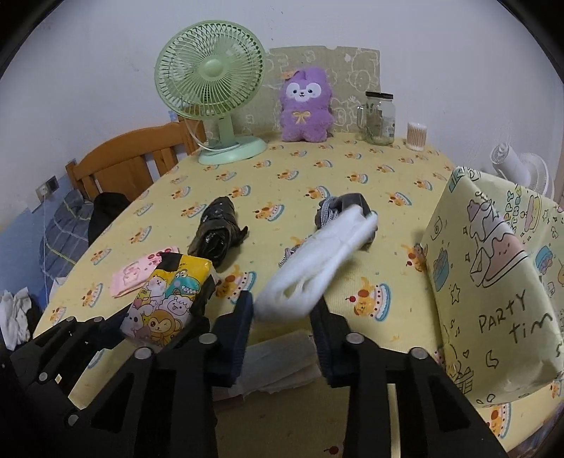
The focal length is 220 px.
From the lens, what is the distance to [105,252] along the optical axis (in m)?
0.245

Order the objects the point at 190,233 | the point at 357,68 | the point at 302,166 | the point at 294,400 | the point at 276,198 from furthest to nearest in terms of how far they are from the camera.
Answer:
the point at 357,68 > the point at 302,166 > the point at 276,198 > the point at 190,233 > the point at 294,400

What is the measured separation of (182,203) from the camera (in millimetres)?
321

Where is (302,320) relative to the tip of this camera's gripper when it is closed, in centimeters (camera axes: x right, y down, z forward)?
(1.5, 2.2, 2.5)

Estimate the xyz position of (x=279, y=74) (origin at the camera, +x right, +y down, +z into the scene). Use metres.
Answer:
(-0.004, -0.481, 0.483)

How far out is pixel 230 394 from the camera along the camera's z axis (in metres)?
0.108

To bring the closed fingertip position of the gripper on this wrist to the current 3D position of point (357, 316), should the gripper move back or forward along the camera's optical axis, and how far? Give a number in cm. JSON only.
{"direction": "forward", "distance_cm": 2.2}

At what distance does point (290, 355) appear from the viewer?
126mm

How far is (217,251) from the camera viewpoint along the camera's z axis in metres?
0.182

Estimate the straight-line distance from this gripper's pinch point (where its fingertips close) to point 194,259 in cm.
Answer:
6.9

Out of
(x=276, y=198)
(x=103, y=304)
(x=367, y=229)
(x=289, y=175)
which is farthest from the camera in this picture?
(x=289, y=175)

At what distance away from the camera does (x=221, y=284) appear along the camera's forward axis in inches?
7.47

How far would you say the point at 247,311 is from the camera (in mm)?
103

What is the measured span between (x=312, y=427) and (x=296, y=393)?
2.6cm

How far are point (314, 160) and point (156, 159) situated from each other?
2.053 feet

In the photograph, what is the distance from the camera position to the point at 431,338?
0.124m

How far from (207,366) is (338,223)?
0.110 metres

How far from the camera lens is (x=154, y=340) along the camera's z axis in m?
0.106

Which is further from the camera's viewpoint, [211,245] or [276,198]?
[276,198]

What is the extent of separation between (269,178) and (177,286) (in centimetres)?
26.6

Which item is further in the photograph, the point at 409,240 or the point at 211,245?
the point at 409,240

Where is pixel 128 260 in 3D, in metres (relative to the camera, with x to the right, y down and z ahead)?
(-0.195, 0.022, 0.228)

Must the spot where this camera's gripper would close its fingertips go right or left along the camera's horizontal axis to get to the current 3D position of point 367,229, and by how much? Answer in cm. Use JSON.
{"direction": "right", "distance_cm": 5.7}

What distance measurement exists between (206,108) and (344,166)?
0.284m

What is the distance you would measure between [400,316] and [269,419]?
0.395 feet

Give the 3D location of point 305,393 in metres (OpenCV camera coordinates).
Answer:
(0.015, 0.095, 0.112)

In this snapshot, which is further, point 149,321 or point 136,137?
point 136,137
